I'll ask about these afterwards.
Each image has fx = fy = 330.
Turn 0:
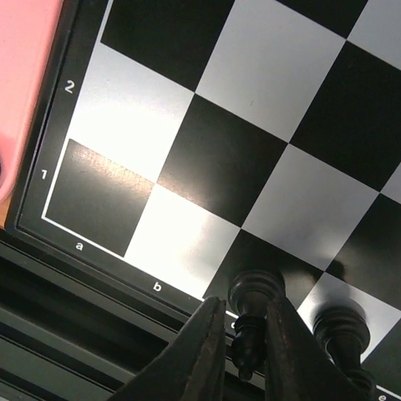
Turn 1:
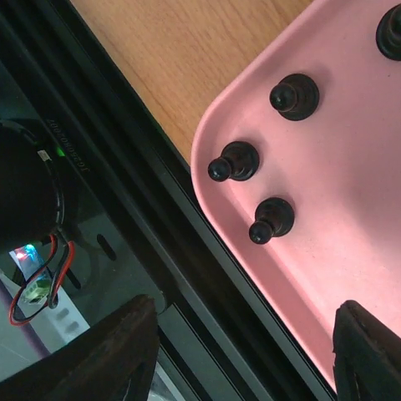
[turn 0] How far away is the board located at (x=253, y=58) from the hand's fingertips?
2.9 inches, roughly.
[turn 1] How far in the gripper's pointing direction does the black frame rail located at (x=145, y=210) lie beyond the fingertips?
3.1 inches ahead.
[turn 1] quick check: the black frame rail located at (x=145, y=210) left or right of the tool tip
I'd say left.
